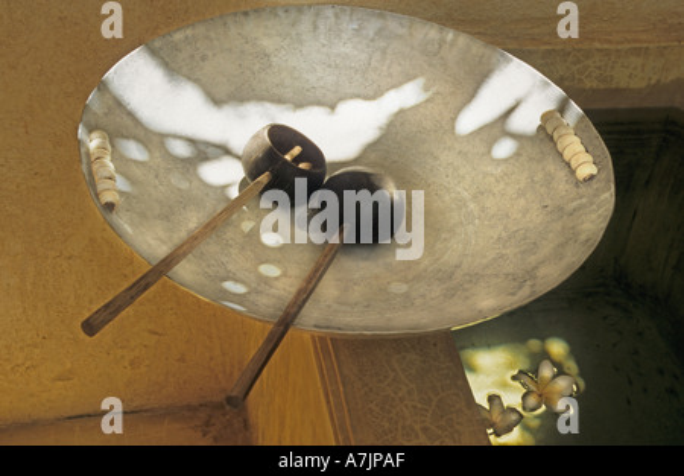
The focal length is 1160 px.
please estimate depth for the white flower seen at (544,387)
Report lengths in metres.
Approx. 1.39m.

Grasp planning: width of the white flower seen at (544,387) in metres?
Approx. 0.07m.

